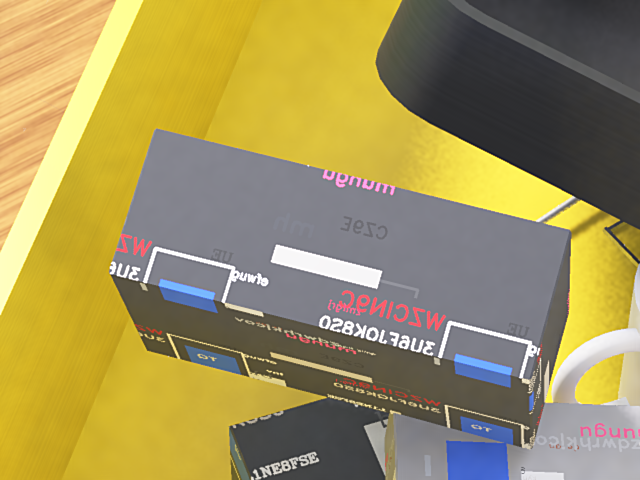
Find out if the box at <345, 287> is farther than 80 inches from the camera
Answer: no
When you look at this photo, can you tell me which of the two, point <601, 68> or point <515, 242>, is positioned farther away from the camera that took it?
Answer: point <601, 68>
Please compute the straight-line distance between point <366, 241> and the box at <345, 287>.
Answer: 0.8 inches
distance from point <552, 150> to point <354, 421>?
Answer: 5.6 inches
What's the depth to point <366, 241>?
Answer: 42.0 inches
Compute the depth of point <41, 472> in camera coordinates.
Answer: 47.5 inches
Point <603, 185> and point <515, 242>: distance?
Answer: 4.4 inches
